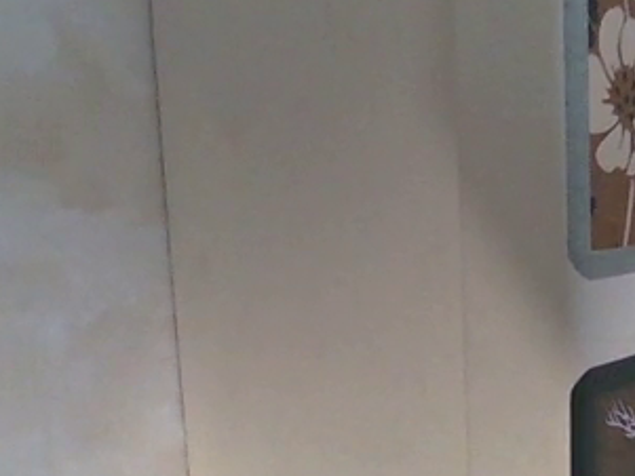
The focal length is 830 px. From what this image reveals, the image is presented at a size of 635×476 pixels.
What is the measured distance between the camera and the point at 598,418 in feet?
0.28

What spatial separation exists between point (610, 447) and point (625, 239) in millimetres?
22

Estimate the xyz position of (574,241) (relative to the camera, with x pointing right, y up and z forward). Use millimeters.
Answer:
(26, 0, 83)

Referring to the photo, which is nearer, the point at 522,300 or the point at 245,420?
the point at 522,300

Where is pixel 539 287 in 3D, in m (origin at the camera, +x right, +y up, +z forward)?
(0.022, -0.005, 0.083)

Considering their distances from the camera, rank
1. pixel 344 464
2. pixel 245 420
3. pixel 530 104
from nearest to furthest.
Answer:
1. pixel 530 104
2. pixel 344 464
3. pixel 245 420

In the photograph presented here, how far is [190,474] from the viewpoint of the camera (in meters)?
0.15

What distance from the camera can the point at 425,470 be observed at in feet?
0.32

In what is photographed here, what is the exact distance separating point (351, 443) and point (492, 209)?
0.04 m

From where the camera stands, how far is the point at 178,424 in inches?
5.91

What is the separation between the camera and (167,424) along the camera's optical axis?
0.488 ft

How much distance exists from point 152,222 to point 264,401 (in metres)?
0.04

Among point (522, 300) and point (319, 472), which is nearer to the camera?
point (522, 300)

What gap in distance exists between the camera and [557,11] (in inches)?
3.20

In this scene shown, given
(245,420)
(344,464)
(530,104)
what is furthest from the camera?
(245,420)

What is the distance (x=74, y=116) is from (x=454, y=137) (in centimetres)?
7.3

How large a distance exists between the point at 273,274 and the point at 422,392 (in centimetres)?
3.3

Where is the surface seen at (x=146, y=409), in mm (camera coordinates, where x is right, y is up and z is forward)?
(-30, -31, 146)

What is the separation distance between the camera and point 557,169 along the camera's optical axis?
3.22 inches

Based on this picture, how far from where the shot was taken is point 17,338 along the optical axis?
132mm

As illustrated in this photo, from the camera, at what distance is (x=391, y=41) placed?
9.8cm

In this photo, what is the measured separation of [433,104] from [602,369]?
34 mm

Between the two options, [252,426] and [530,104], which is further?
[252,426]
